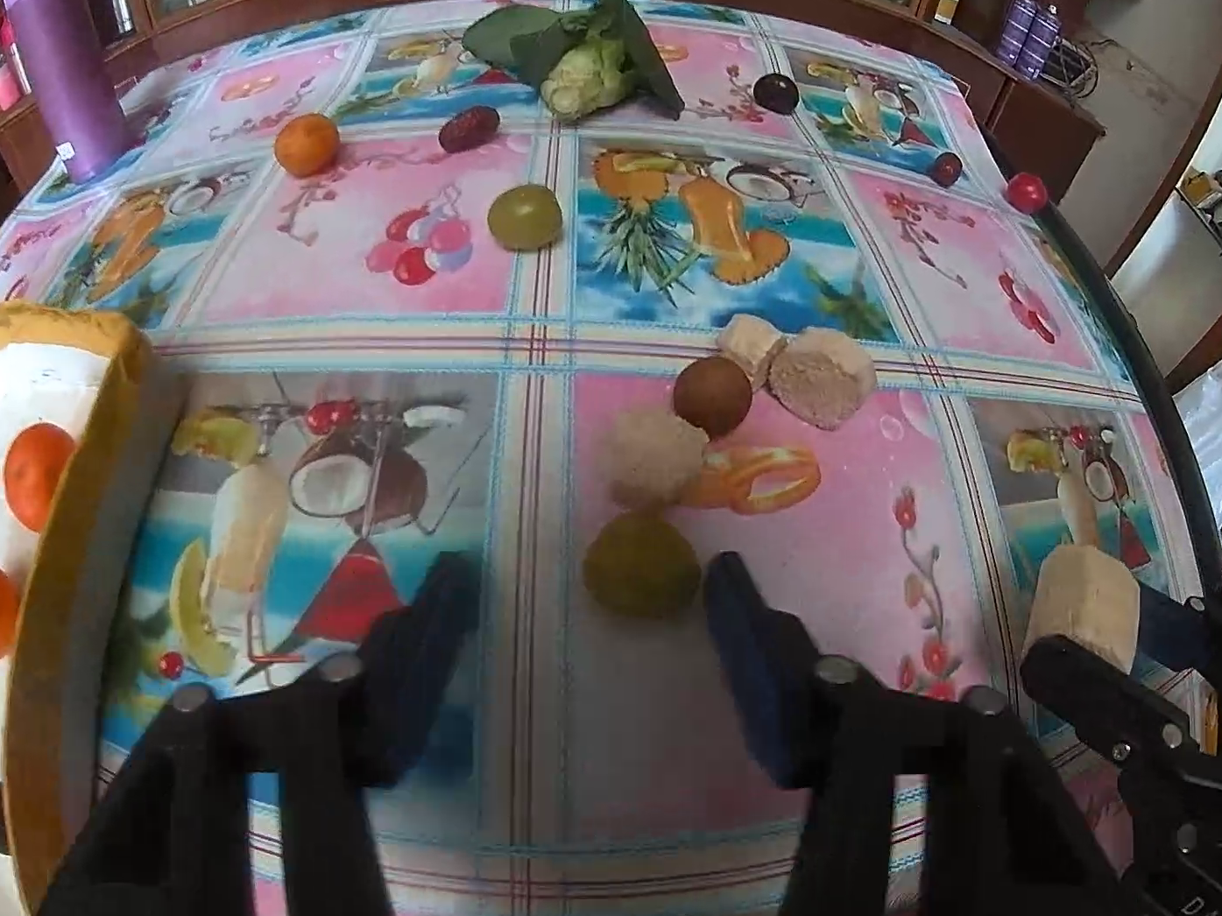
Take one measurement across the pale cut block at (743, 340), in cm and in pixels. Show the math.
Actual size ≈ 1.7 cm
Opposite edges: (725, 325), (771, 362)
Size in the image = √((771 - 725)² + (362 - 325)²) = 59 px
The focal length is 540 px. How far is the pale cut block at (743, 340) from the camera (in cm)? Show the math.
Distance = focal length × actual size / size in the image = 540 × 1.7 / 59 = 15.6 cm
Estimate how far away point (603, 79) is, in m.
0.22
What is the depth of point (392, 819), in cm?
9.2
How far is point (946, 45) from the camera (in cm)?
76.2
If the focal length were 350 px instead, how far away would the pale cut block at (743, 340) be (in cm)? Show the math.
Distance = focal length × actual size / size in the image = 350 × 1.7 / 59 = 10.1 cm
